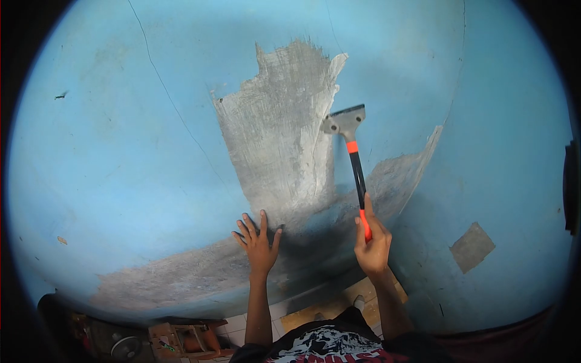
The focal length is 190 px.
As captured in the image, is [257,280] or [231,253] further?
[231,253]

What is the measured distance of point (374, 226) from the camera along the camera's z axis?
334 mm

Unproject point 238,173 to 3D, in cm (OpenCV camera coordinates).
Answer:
(-11.2, -2.9, 36.4)

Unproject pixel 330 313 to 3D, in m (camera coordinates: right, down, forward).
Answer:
(0.294, 1.026, 1.238)

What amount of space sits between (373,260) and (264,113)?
0.34 m

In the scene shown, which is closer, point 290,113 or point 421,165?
point 290,113

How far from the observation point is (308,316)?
124.4cm

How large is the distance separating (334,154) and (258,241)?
31.0cm

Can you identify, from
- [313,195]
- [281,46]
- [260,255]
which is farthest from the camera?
[313,195]

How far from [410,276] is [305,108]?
1.60 metres

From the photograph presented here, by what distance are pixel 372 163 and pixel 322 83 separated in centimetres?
33.1

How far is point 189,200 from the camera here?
0.35 m

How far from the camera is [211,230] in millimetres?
457

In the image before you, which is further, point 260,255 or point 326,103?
point 260,255

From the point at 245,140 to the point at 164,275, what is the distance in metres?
0.62

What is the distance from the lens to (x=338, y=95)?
1.050 ft

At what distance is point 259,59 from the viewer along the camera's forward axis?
0.22m

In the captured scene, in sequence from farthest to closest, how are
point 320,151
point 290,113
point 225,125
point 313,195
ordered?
1. point 313,195
2. point 320,151
3. point 290,113
4. point 225,125

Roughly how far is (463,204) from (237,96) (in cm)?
98.4

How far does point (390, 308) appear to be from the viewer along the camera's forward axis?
31.2cm

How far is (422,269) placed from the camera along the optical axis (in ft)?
3.41

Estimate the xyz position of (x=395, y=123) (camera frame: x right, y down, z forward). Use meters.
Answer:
(0.283, -0.178, 0.444)

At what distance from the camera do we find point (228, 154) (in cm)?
32.1
